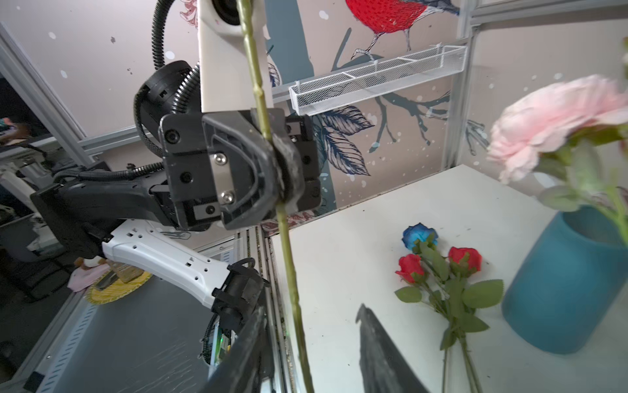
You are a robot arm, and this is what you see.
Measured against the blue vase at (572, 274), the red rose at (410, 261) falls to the left in the image.
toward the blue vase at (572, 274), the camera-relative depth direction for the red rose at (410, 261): closer
